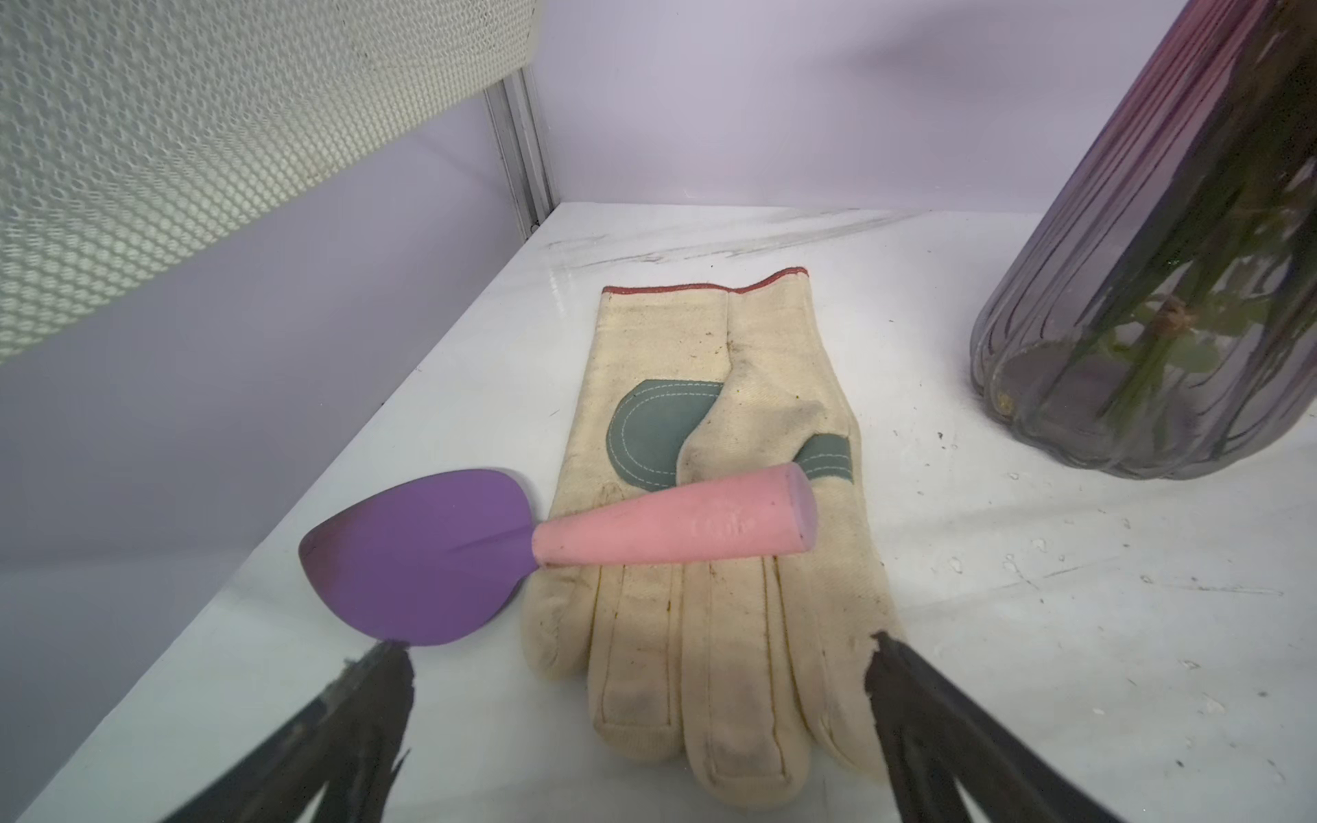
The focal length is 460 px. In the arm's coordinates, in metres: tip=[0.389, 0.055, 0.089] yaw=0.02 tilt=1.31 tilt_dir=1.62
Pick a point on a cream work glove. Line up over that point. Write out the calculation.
Cream work glove: pixel (724, 653)
Spot straight below the gripper: (672, 754)
Error right in the picture ≈ 0.017 m
Error up in the picture ≈ 0.025 m
Picture right, in the arm's axes = (cos(yaw), sin(yaw)) = (cos(0.02), sin(0.02)) = (1.000, 0.020)
Picture up, in the arm's axes = (-sin(yaw), cos(yaw)) = (-0.020, 1.000)
Move = error right × picture right + error up × picture up = 0.017 × (1.000, 0.020) + 0.025 × (-0.020, 1.000) = (0.017, 0.025) m
Target = tip + move = (0.389, 0.055) + (0.017, 0.025) = (0.406, 0.080) m
Length of the move = √(0.017² + 0.025²) = 0.030 m
Lined up to begin with (within 0.02 m)? 0.030 ≥ 0.02, so no
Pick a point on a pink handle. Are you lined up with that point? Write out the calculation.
Pink handle: pixel (743, 516)
Spot straight below the gripper: (672, 754)
Error right in the picture ≈ 0.026 m
Error up in the picture ≈ 0.045 m
Picture right, in the arm's axes = (cos(yaw), sin(yaw)) = (cos(0.02), sin(0.02)) = (1.000, 0.020)
Picture up, in the arm's axes = (-sin(yaw), cos(yaw)) = (-0.020, 1.000)
Move = error right × picture right + error up × picture up = 0.026 × (1.000, 0.020) + 0.045 × (-0.020, 1.000) = (0.025, 0.046) m
Target = tip + move = (0.389, 0.055) + (0.025, 0.046) = (0.414, 0.101) m
Length of the move = √(0.025² + 0.046²) = 0.052 m
Lined up (within 0.02 m)? 0.052 ≥ 0.02, so no
